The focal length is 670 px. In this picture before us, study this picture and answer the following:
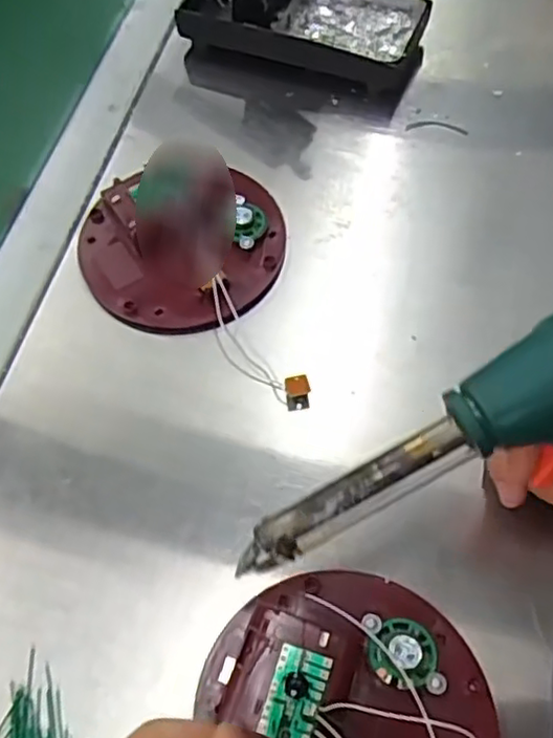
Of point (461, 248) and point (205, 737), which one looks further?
point (461, 248)

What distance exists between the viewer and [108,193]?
0.406m

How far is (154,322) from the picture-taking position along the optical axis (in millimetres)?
375

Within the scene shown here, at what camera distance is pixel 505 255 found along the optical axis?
1.322 feet

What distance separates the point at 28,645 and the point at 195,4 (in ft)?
1.514

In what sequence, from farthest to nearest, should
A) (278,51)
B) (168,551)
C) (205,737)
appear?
(278,51), (168,551), (205,737)

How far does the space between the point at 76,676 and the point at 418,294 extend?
0.869 ft

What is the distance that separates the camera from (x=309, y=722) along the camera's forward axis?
258 mm

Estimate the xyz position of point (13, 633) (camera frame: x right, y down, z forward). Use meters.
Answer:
(-0.120, 0.121, 0.297)

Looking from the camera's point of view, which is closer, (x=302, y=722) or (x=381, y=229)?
(x=302, y=722)

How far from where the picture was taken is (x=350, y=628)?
10.91 inches

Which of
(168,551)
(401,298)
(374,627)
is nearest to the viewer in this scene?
(374,627)

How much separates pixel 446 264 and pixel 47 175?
26.5 cm

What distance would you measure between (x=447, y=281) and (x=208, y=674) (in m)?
0.245

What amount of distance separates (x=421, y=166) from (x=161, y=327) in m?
0.199

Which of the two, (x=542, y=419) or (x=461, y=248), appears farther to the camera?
(x=461, y=248)

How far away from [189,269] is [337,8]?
25.0 centimetres

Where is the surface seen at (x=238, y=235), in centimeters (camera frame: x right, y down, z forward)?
(-2.3, -7.8, 39.5)

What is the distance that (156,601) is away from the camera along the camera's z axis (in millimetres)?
303

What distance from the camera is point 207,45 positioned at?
1.612 ft

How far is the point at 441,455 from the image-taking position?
9.43 inches

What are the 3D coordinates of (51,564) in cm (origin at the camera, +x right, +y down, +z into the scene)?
(-10.8, 9.3, 31.3)

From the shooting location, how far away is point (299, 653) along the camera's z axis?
0.893 ft
